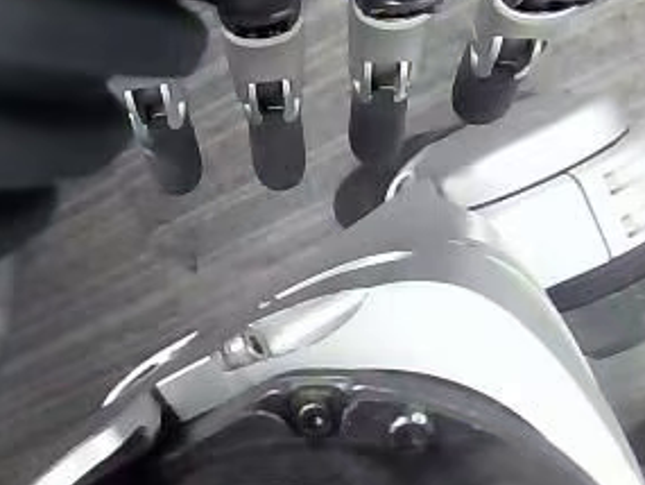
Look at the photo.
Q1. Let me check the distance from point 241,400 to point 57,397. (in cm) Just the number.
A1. 64.6

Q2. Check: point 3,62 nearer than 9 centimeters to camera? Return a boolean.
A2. True

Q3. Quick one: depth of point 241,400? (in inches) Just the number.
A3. 3.6

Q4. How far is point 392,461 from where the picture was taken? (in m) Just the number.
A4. 0.073

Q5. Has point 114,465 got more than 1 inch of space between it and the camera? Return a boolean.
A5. True

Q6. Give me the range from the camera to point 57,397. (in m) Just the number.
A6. 0.665

